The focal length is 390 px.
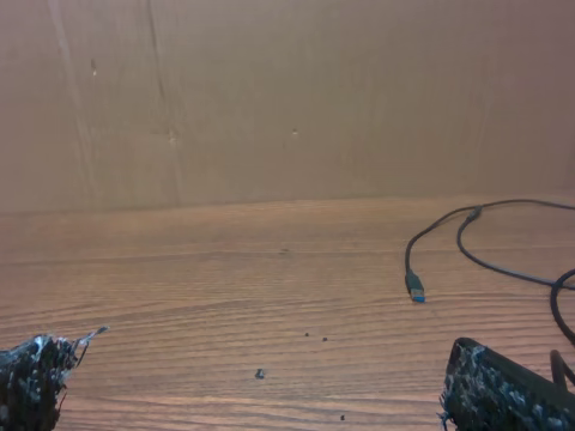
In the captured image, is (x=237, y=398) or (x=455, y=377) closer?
(x=455, y=377)

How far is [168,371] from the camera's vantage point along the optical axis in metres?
0.327

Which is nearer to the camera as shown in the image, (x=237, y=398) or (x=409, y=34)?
(x=237, y=398)

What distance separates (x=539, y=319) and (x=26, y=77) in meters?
0.726

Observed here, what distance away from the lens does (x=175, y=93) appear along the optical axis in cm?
57.4

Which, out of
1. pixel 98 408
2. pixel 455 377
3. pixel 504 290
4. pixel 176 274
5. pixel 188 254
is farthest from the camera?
pixel 188 254

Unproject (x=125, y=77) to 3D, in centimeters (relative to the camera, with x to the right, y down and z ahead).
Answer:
(-24.3, -20.7, 56.3)

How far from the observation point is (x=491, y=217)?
56.3cm

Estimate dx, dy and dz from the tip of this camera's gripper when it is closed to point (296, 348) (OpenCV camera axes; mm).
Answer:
(14, 85, 254)

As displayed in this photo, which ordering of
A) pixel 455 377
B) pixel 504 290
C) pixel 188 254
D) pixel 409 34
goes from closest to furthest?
pixel 455 377 → pixel 504 290 → pixel 188 254 → pixel 409 34

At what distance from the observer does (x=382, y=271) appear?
1.485 ft

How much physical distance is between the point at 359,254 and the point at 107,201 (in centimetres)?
43.3

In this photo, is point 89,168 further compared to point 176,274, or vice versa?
point 89,168

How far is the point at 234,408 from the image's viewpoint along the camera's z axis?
0.294m

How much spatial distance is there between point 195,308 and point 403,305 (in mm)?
211

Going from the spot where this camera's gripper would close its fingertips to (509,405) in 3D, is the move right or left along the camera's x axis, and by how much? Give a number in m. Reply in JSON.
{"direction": "right", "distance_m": 0.049}

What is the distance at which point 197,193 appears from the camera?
0.638 m

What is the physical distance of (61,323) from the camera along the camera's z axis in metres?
0.385

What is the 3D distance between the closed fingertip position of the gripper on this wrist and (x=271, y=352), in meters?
0.265

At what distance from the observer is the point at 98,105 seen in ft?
1.902

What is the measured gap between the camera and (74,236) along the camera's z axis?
0.563 metres

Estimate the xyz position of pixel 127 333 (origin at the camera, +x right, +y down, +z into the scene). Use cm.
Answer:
(-15.7, 11.6, 37.1)

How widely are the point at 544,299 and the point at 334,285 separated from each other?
0.669 ft

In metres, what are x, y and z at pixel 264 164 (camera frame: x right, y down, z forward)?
(-0.038, -0.081, 0.619)

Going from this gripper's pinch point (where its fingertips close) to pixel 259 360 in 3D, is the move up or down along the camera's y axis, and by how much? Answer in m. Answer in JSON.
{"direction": "down", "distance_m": 0.092}

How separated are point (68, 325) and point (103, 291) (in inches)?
2.26

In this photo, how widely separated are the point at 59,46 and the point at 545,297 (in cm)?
69.2
